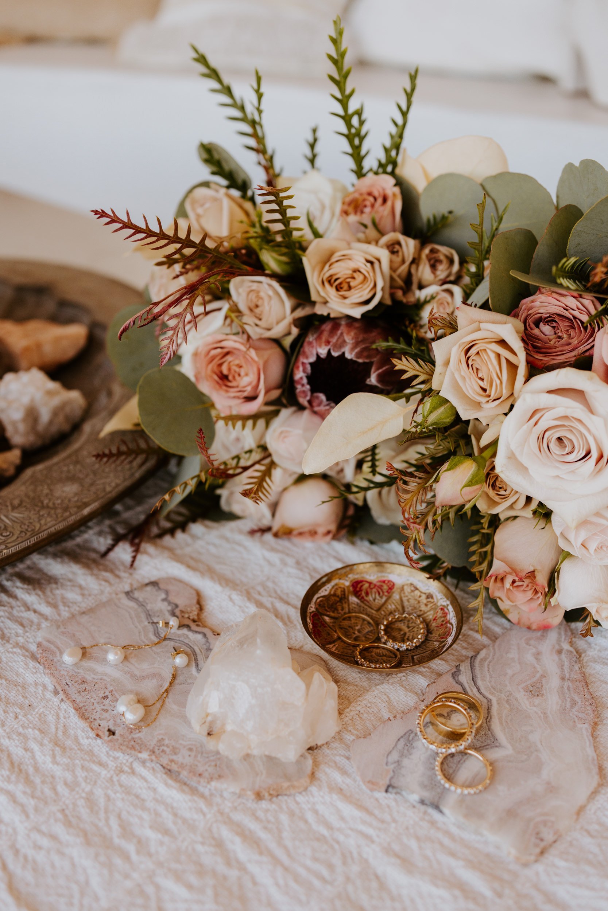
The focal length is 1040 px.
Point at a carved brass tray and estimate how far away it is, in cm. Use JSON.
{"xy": [373, 605], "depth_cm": 46.1}
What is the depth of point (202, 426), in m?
0.48
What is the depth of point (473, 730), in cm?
39.8
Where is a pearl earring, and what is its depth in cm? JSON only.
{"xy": [119, 649], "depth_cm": 43.6}
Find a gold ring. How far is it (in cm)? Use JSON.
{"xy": [446, 746], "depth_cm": 39.3}
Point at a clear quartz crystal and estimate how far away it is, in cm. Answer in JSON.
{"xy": [261, 694], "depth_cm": 38.8}
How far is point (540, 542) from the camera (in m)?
0.42
